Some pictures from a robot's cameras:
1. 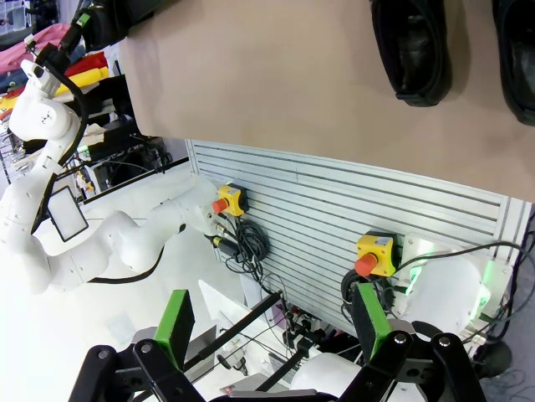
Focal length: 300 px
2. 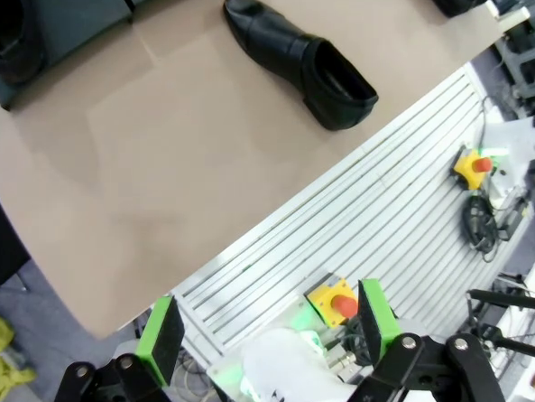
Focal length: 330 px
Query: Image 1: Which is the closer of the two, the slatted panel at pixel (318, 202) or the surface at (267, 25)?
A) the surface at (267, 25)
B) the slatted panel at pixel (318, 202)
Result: A
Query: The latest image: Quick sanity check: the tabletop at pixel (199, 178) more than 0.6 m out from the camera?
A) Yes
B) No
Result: B
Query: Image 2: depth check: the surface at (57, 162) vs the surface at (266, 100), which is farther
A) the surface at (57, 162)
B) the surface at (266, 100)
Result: B
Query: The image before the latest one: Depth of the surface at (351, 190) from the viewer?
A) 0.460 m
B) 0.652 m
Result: B
